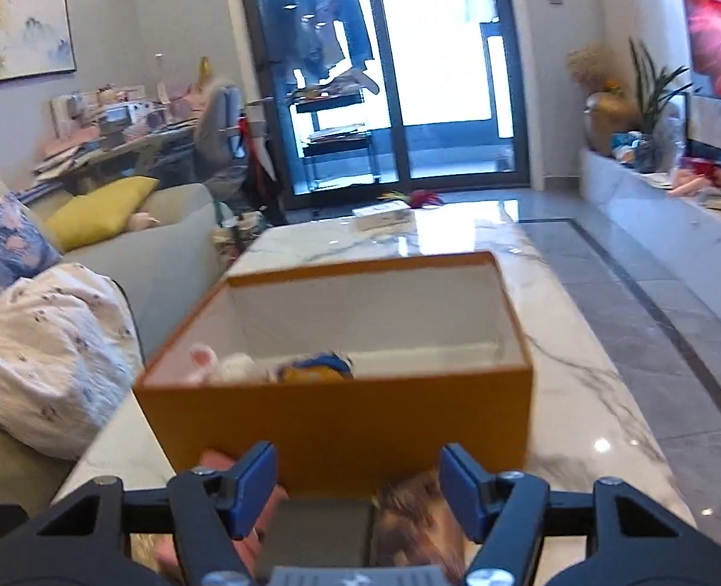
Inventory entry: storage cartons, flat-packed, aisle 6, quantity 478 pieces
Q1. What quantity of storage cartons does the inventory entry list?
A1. 478 pieces

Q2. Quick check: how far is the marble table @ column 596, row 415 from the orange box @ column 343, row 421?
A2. 0.24 metres or so.

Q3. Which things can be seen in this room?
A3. Box, table, sofa, cushions, desk, chair, glass doors, plant, gripper

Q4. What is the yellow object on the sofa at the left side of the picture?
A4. A cushion

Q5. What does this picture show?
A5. A living room seen from above a robot gripper, with an open orange box with a white interior on a marble table, a sofa to the left and glass doors in the background.

